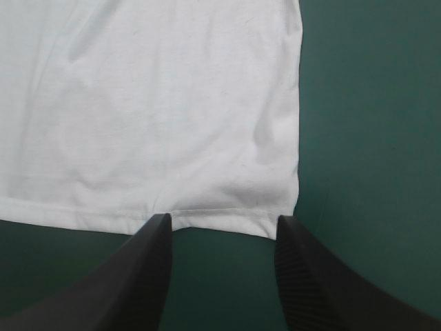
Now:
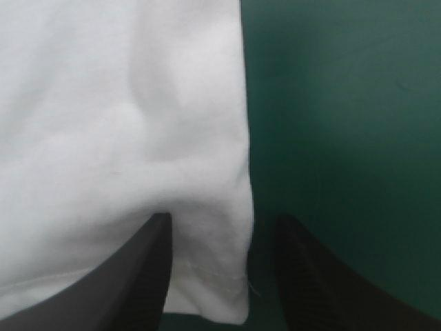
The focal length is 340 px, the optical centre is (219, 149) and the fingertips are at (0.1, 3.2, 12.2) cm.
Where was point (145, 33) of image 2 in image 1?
[263, 117]
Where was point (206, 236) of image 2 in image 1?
[277, 198]
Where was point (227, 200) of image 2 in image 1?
[288, 181]
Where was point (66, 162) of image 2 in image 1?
[223, 161]
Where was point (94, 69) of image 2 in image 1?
[240, 128]
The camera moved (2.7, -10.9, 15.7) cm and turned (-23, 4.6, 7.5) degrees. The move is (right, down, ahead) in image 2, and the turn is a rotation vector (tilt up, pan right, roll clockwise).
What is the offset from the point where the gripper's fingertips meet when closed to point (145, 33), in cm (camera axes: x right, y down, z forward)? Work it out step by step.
Match in image 1: (263, 117)
Lens distortion: small
With the camera's turn undone = (263, 117) rotated by (23, -4.6, -7.5) degrees = (224, -38)
Shift in x = 224 − 145 = 79 px
Pixels from centre = 224 − 219 = 5 px
Depth = (focal length × move right − pixels from centre × move ahead) / shift = (340 × 2.7 − 5 × 15.7) / 79 = (918 − 78.5) / 79 = 839.5 / 79 = 10.6 cm
Right of the camera = (x − centre x) × depth / focal length = (145 − 219) × 10.6 / 340 = -2.3 cm
Down from the camera = (y − centre y) × depth / focal length = (33 − 149) × 10.6 / 340 = -3.6 cm
Offset = (right, down, depth) − fingertips = (-2.3, -3.6, 10.6) − (0.1, 3.2, 12.2) = (-2.4, -6.8, -1.6) cm
Would the fingertips close on that exact spot? no
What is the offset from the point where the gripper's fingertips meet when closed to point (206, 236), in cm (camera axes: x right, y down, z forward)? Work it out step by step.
Match in image 1: (277, 198)
Lens distortion: small
With the camera's turn undone = (277, 198) rotated by (23, -4.6, -7.5) degrees = (247, 53)
Shift in y = 53 − 236 = -183 px
Pixels from centre = 53 − 149 = -96 px
Depth = (focal length × move down − pixels from centre × move ahead) / shift = (340 × (-10.9) − (-96) × 15.7) / (-183) = (-3706 − (-1507.2)) / (-183) = -2198.8 / (-183) = 12.0 cm
Right of the camera = (x − centre x) × depth / focal length = (206 − 219) × 12.0 / 340 = -0.5 cm
Down from the camera = (y − centre y) × depth / focal length = (236 − 149) × 12.0 / 340 = 3.1 cm
Offset = (right, down, depth) − fingertips = (-0.5, 3.1, 12.0) − (0.1, 3.2, 12.2) = (-0.6, -0.1, -0.2) cm
Would the fingertips close on that exact spot? yes
